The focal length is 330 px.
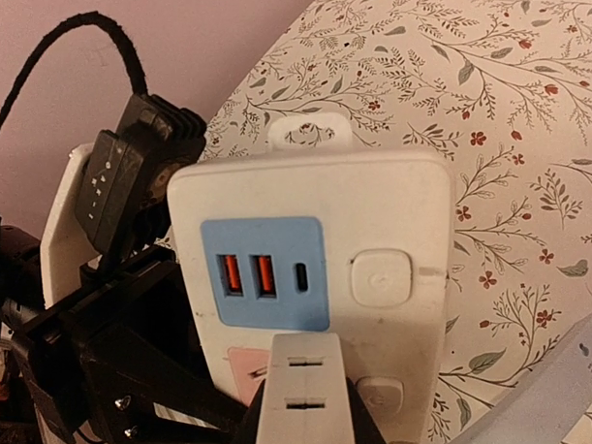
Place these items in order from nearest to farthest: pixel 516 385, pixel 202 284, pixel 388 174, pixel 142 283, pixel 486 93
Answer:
pixel 388 174 → pixel 202 284 → pixel 142 283 → pixel 516 385 → pixel 486 93

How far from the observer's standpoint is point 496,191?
0.834 feet

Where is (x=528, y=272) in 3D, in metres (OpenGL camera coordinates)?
(0.186, -0.041, -0.218)

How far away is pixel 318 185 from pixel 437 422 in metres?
0.242

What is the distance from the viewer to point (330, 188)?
0.250 ft

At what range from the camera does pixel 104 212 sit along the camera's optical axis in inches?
3.70

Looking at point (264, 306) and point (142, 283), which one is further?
point (142, 283)

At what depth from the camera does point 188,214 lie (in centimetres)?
8.7

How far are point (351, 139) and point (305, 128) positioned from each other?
16 millimetres

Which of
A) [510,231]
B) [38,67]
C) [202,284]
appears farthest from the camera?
[38,67]

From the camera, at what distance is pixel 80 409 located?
10.0 cm

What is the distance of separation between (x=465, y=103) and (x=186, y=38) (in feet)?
1.445

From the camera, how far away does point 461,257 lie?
0.254 meters

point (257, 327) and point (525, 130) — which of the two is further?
point (525, 130)

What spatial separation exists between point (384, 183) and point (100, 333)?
0.104 m

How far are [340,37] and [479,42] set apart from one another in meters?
0.205

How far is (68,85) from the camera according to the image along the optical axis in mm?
393

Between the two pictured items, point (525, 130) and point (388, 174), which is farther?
point (525, 130)

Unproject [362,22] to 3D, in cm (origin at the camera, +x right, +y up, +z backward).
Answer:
(9.8, 29.6, -42.5)

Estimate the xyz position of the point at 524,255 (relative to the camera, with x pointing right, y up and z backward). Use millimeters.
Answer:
(186, -27, -224)

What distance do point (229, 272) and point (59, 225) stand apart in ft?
0.224

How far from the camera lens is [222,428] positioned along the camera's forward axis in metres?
0.101

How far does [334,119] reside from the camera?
0.303 feet
